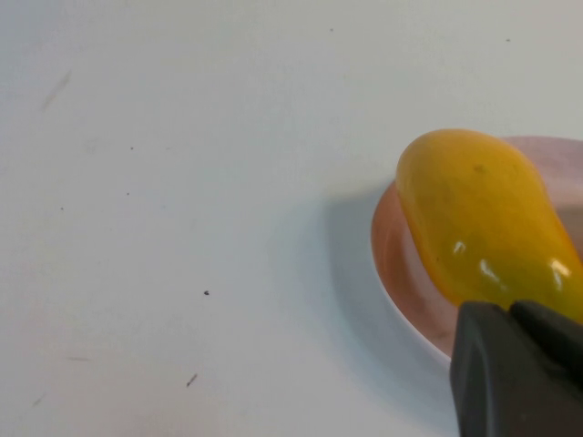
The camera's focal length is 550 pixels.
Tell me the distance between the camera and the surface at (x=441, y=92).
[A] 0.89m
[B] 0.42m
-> B
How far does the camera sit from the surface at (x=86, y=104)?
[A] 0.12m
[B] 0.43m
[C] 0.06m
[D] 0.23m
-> B
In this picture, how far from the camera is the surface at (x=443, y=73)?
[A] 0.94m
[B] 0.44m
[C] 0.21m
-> B
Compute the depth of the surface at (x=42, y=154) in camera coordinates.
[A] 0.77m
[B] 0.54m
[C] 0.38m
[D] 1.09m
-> C
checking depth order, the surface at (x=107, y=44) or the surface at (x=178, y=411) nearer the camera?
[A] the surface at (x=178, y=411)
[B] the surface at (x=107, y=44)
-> A
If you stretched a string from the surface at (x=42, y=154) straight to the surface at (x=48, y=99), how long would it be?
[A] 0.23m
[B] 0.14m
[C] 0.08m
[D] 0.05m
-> C
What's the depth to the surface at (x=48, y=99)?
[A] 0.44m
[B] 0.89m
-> A
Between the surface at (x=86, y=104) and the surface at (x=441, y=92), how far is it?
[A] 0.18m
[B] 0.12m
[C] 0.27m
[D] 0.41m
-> C
